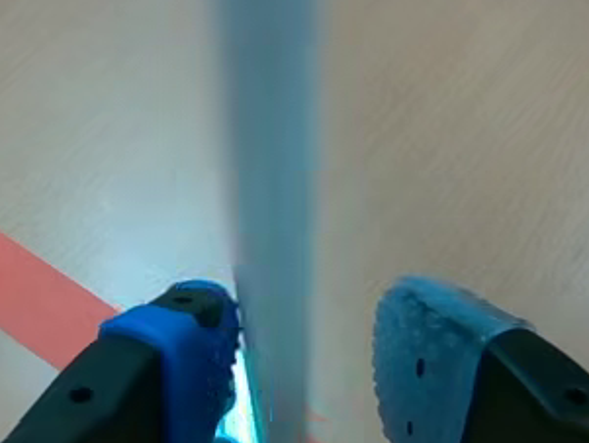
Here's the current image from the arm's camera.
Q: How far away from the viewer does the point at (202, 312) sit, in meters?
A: That's 0.121 m.
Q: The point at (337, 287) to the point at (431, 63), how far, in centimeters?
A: Around 8.4 cm, point to point.
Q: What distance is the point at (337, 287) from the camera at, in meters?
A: The depth is 0.189 m.
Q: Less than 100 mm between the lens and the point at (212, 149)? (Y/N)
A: N
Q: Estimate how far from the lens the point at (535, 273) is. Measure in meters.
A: 0.192 m or so.
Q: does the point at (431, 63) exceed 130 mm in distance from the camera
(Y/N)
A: Y
